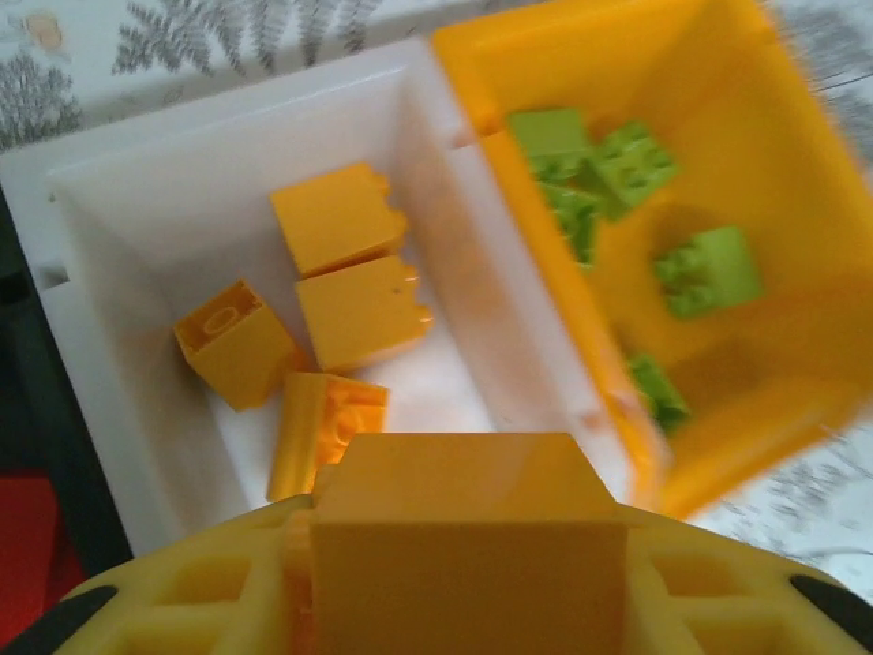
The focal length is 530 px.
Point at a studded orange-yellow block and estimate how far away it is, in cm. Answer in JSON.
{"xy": [235, 341], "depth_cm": 18.0}
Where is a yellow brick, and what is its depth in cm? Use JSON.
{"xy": [362, 313], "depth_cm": 18.4}
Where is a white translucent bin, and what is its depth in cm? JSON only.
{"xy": [143, 212], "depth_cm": 16.3}
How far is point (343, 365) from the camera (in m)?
0.18
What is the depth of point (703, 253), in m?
0.21
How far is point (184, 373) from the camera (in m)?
0.19
